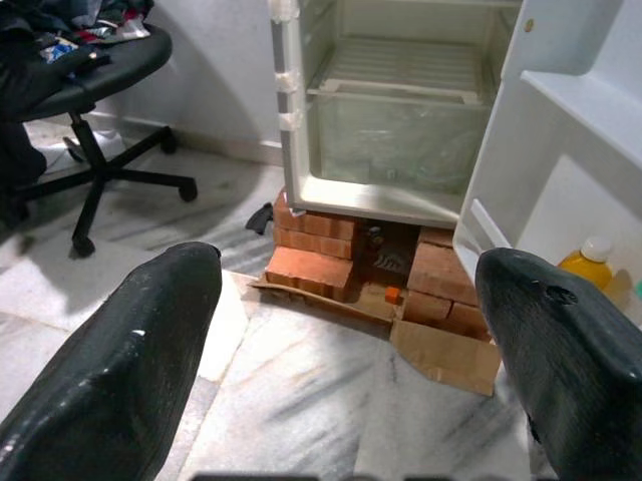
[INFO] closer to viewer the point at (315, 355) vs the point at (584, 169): point at (584, 169)
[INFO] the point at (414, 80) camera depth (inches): 30.8
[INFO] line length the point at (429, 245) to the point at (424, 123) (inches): 9.6
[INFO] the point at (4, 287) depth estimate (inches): 40.4
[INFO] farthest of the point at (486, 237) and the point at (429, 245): point at (429, 245)
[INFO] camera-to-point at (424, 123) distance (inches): 31.2
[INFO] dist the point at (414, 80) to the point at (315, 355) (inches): 23.2
